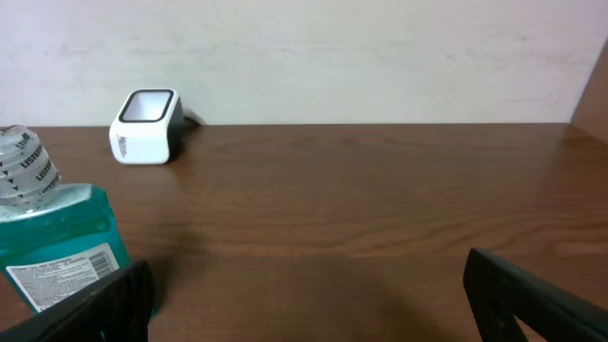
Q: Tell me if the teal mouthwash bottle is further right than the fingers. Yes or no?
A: No
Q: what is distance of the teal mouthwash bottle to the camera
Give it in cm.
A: Approximately 18.7cm
